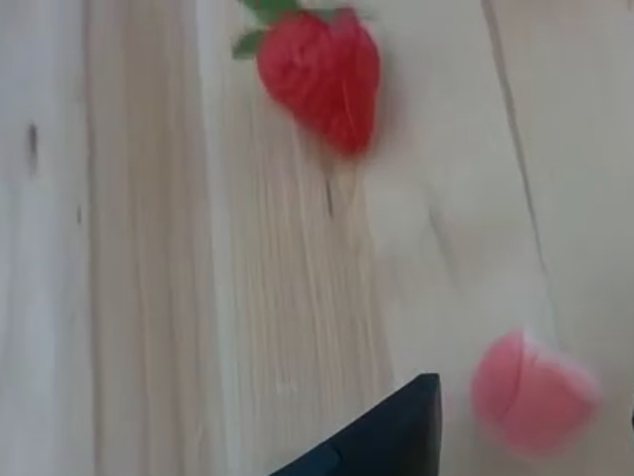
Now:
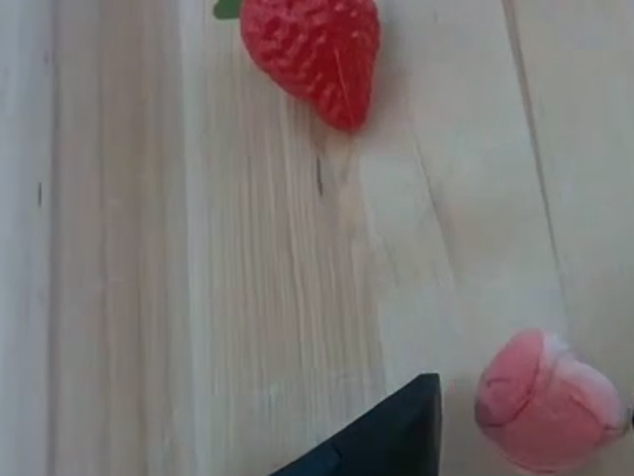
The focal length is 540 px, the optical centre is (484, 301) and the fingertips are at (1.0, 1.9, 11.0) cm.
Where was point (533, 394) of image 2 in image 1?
[523, 382]
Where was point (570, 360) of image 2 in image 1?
[557, 355]
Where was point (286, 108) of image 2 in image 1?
[298, 139]
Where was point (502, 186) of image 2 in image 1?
[492, 202]
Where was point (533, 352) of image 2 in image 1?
[523, 348]
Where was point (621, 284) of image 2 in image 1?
[600, 287]
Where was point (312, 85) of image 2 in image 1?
[322, 118]
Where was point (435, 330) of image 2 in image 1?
[436, 330]
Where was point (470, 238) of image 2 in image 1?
[465, 248]
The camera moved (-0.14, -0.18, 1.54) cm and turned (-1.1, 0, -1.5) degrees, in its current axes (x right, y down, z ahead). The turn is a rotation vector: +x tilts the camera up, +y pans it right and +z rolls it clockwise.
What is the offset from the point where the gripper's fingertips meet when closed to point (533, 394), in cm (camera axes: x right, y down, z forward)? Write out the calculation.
Match in image 1: (523, 382)
Lens distortion: small
With the camera's turn undone = (523, 382) rotated by (1.1, 0, 1.5) degrees = (521, 372)
Disparity in y = 372 - 394 = -22 px
Pixels from centre = 372 - 301 = 71 px
Depth = (focal length * move down - pixels from centre * move ahead) / disparity = (540 * (-0.18) - 71 * 1.54) / (-22) = (-97.2 - 109.34) / (-22) = -206.54 / (-22) = 9.4 cm
Right of the camera = (x - centre x) * depth / focal length = (533 - 484) * 9.4 / 540 = 0.9 cm
Down from the camera = (y - centre y) * depth / focal length = (394 - 301) * 9.4 / 540 = 1.6 cm
From the fingertips = (right, down, depth) - fingertips = (0.9, 1.6, 9.4) - (1.0, 1.9, 11.0) = (-0.1, -0.3, -1.6) cm
Would closing now pinch that exact spot? yes
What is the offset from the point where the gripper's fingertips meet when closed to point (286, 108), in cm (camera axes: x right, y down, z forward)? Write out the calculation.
Match in image 1: (298, 139)
Lens distortion: small
With the camera's turn undone = (298, 139) rotated by (1.1, 0, 1.5) degrees = (301, 123)
Disparity in x = 301 - 286 = 15 px
Pixels from centre = 301 - 484 = -183 px
Depth = (focal length * move right - pixels from centre * move ahead) / disparity = (540 * (-0.14) - (-183) * 1.54) / 15 = (-75.6 - (-281.82)) / 15 = 206.22 / 15 = 13.7 cm
Right of the camera = (x - centre x) * depth / focal length = (286 - 484) * 13.7 / 540 = -5.0 cm
Down from the camera = (y - centre y) * depth / focal length = (108 - 301) * 13.7 / 540 = -4.9 cm
From the fingertips = (right, down, depth) - fingertips = (-5.0, -4.9, 13.7) - (1.0, 1.9, 11.0) = (-6.0, -6.8, 2.7) cm
Would closing now pinch that exact spot? no
